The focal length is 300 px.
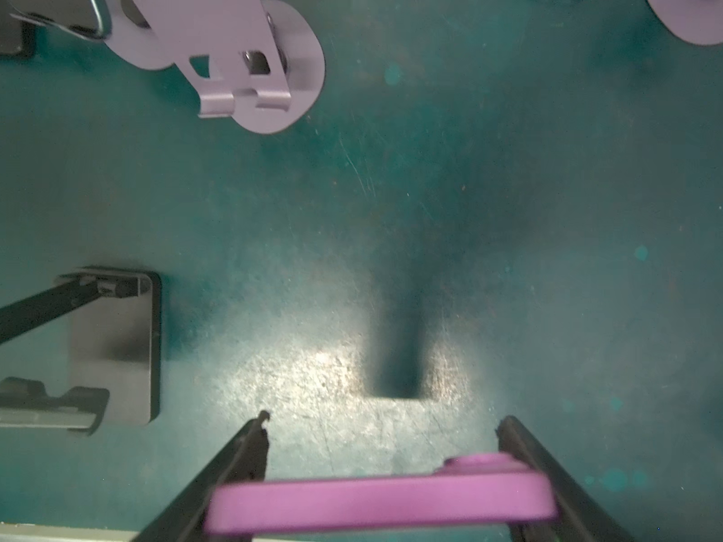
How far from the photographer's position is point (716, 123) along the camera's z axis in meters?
0.183

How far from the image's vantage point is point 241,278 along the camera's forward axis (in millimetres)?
243

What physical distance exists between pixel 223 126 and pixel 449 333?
0.223m

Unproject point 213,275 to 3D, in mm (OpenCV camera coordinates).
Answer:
(-113, 3, 246)

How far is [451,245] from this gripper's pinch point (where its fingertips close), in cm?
15.0

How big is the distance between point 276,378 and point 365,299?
0.092 metres

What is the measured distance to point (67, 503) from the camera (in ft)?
0.927

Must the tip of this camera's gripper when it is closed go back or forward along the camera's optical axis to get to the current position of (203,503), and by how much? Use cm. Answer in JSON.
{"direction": "back", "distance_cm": 3.1}

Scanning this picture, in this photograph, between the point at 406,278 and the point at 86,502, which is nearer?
the point at 406,278

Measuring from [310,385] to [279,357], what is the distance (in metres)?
0.031

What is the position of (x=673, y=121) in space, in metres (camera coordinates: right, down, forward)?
(0.211, -0.095, 0.187)

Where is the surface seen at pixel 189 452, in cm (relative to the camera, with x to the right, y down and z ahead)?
(-13.8, 13.7, 26.2)

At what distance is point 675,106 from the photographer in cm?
18.6

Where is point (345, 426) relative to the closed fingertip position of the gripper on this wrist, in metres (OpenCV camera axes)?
(-0.018, 0.064, 0.145)

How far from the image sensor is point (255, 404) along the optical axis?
9.84 inches

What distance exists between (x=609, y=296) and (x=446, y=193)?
133mm

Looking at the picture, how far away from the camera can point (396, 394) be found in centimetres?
23.2

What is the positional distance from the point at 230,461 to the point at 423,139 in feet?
0.669

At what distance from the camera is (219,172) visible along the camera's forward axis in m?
0.238

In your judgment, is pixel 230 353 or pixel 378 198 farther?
pixel 230 353

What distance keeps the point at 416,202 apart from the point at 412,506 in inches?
7.35

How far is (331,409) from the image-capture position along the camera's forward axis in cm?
24.1

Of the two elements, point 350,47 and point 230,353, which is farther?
point 230,353

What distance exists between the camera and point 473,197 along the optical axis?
21.1cm

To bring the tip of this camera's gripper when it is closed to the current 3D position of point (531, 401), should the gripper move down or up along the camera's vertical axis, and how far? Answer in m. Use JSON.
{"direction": "down", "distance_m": 0.042}
